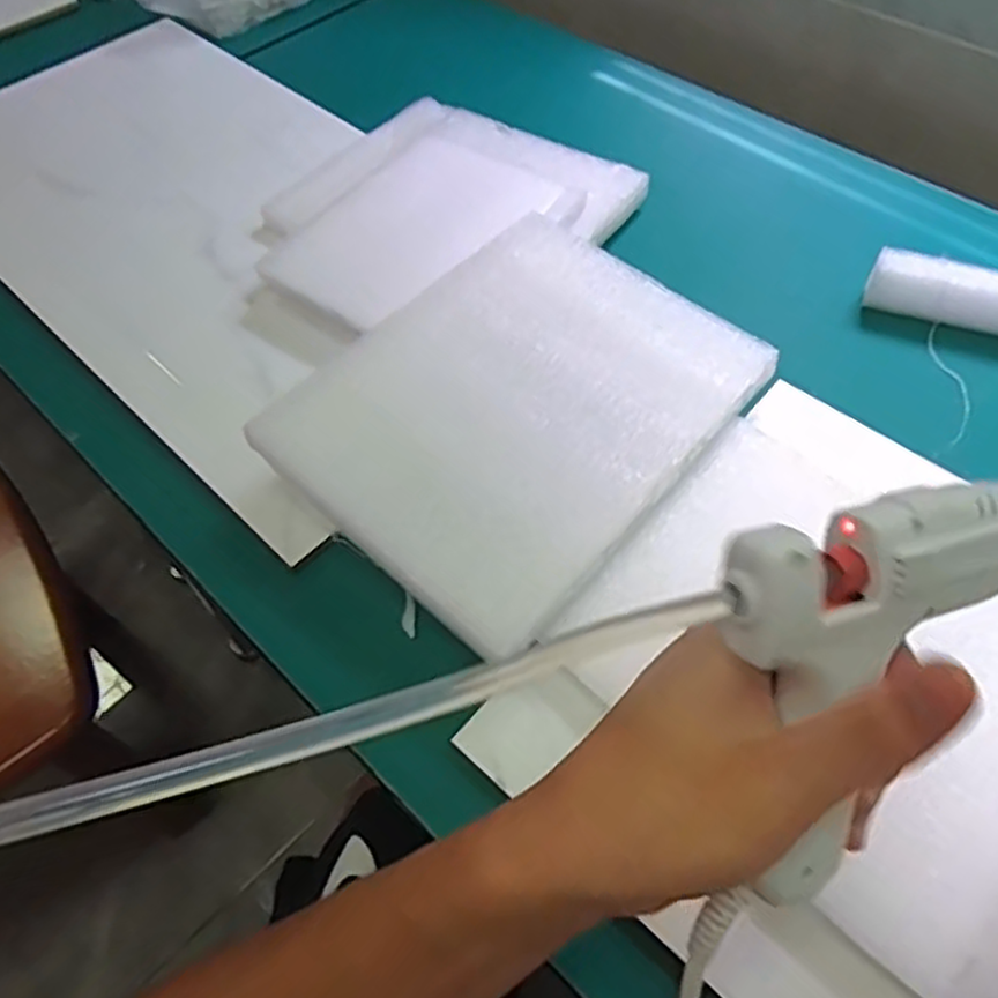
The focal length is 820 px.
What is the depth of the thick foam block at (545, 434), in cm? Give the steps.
Edges: (640, 272), (377, 565)
Actual span ≈ 21.9 cm
Span in pixels = √((640 − 377)² + (565 − 272)²) = 394 px
Distance = focal length × actual span / span in pixels = 820 × 21.9 / 394 = 45.6 cm
